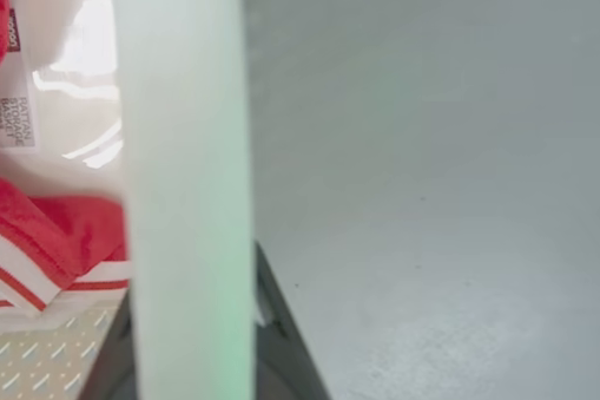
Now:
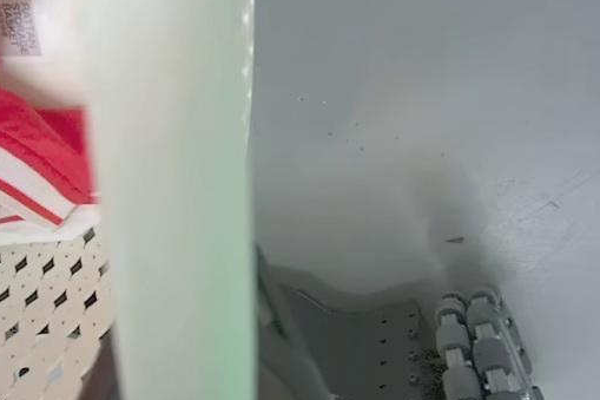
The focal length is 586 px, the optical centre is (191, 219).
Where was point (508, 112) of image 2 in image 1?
out of view
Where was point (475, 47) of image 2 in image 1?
out of view
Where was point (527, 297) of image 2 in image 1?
out of view
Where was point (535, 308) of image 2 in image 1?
out of view
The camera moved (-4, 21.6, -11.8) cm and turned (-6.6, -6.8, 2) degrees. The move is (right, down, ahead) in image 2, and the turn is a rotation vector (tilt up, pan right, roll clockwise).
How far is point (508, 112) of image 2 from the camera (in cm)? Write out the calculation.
In image 1: out of view, so can't triangulate
Depth by eye ≈ 39.9 cm
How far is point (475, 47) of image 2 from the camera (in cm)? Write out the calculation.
In image 1: out of view, so can't triangulate
Depth by eye ≈ 38.8 cm
